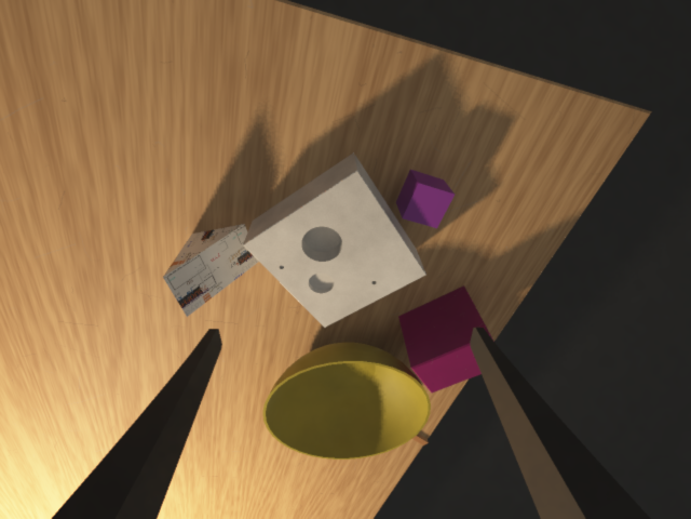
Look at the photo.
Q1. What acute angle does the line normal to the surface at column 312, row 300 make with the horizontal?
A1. approx. 90 degrees

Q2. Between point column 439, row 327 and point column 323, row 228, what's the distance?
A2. approx. 0.161 m

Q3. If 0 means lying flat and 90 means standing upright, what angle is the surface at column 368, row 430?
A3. approx. 62 degrees

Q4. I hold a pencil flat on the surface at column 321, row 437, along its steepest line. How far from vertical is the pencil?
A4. approx. 25 degrees

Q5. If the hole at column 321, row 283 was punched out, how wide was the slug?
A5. approx. 0.024 m

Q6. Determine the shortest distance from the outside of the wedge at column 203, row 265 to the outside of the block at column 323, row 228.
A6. approx. 0.009 m

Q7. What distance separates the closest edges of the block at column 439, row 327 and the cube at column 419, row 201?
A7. approx. 0.103 m

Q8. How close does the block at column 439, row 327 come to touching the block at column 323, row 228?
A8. approx. 0.070 m

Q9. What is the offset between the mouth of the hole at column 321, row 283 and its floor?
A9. approx. 0.005 m

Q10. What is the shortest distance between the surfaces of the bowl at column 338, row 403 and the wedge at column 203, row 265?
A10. approx. 0.111 m

